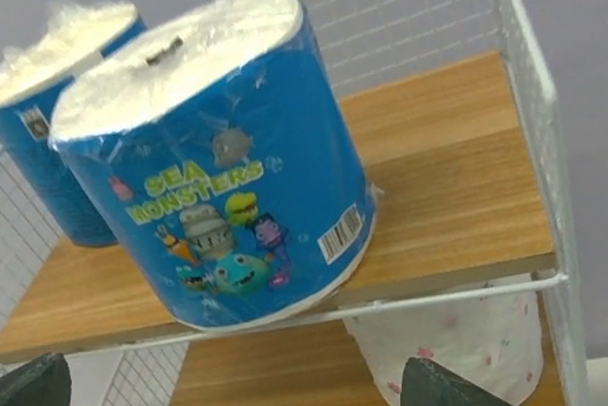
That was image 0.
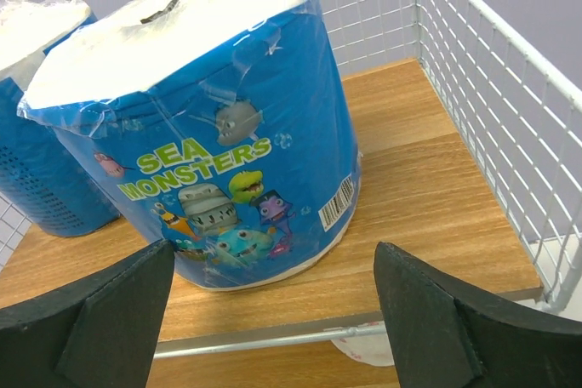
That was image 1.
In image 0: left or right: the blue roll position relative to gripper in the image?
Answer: left
